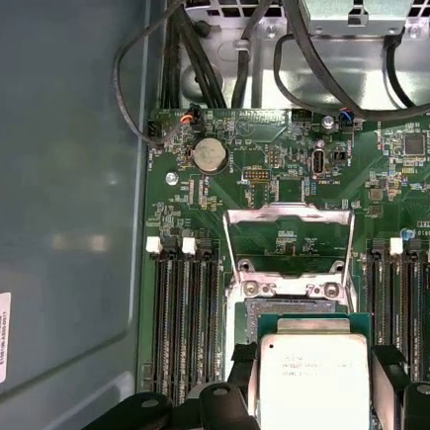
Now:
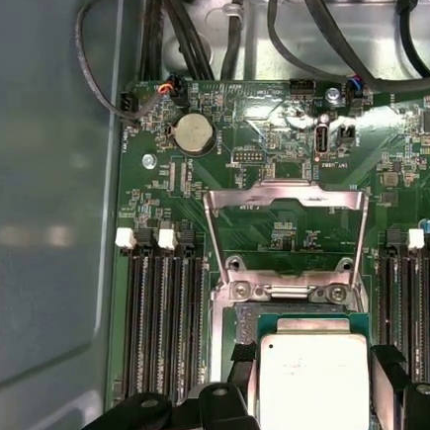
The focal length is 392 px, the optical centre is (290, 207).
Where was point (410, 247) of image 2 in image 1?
[391, 253]
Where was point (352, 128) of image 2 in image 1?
[344, 151]
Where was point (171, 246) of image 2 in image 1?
[192, 252]
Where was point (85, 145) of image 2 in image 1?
[120, 168]
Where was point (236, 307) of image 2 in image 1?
[246, 302]
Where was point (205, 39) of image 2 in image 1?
[217, 69]
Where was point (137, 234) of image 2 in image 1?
[164, 241]
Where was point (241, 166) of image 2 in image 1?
[250, 183]
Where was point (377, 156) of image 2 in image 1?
[365, 175]
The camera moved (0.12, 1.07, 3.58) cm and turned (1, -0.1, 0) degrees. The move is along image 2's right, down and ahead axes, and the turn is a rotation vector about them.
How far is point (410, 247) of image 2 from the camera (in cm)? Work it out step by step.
In image 1: (391, 253)
Lens distortion: small
Without the rotation = (391, 253) rotated by (-1, 0.1, 0) degrees = (392, 260)
Disparity in x = 392 - 410 = -18 px
Pixels from centre = 392 - 290 = 102 px
Depth = (focal length × move right - pixels from centre × move ahead) / disparity = (392 × 0.12 - 102 × 3.58) / (-18) = (47.04 - 365.16) / (-18) = -318.12 / (-18) = 17.7 cm
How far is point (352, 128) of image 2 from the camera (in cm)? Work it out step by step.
In image 1: (344, 151)
Lens distortion: small
Without the rotation = (344, 151) rotated by (-1, 0.1, 0) degrees = (345, 158)
Disparity in y = 158 - 128 = 30 px
Pixels from centre = 158 - 207 = -49 px
Depth = (focal length × move down - pixels from centre × move ahead) / disparity = (392 × 1.07 - (-49) × 3.58) / 30 = (419.44 - (-175.42)) / 30 = 594.86 / 30 = 19.8 cm
